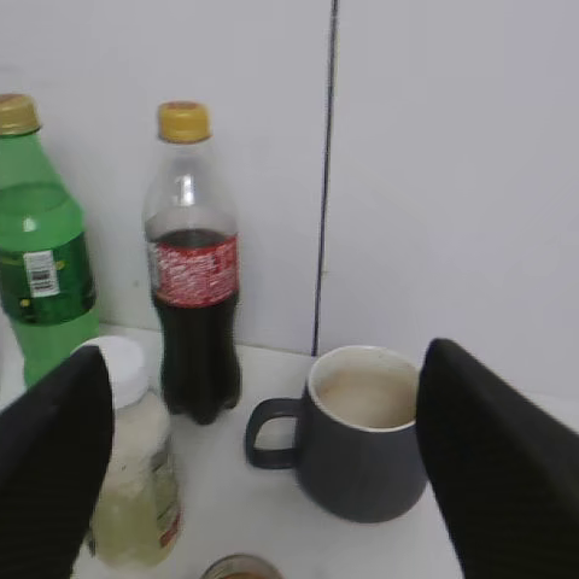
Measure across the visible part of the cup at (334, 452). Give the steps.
Actual size ≈ 9.8 cm
Endpoints: (327, 354), (340, 515)
Apparent size = √((340 − 327)² + (515 − 354)²) = 162 px
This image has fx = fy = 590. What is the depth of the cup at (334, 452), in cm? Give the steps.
Distance = focal length × actual size / apparent size = 590 × 9.8 / 162 = 35.7 cm
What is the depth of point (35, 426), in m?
0.087
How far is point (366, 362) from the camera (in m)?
0.394
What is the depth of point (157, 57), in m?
0.410
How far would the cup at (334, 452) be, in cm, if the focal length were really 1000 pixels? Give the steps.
Distance = focal length × actual size / apparent size = 1000 × 9.8 / 162 = 60.5 cm
